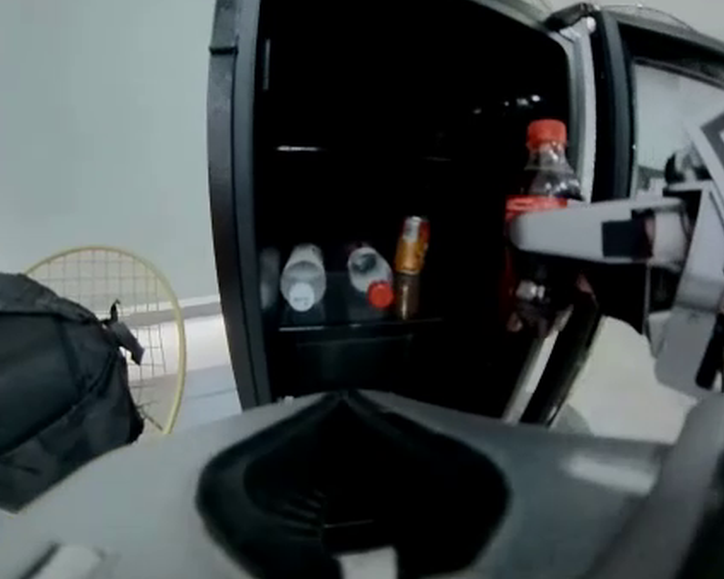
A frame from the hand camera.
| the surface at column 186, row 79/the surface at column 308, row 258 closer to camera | the surface at column 308, row 258 |
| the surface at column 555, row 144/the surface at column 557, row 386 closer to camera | the surface at column 555, row 144 |
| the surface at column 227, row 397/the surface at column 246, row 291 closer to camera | the surface at column 246, row 291 |
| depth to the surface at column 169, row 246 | 630 mm |
